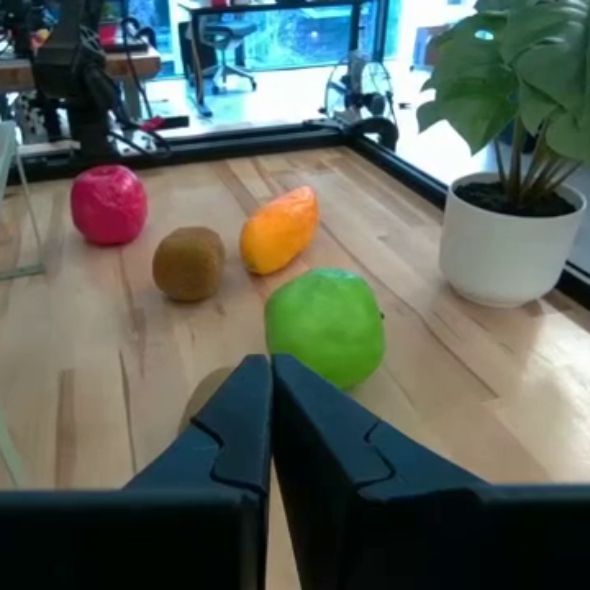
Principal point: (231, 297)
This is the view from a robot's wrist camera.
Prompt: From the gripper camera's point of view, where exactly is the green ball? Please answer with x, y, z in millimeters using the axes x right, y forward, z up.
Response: (56, 309, -18)

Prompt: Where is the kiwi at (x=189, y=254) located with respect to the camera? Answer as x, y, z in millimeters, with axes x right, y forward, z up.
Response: (-30, 421, 29)

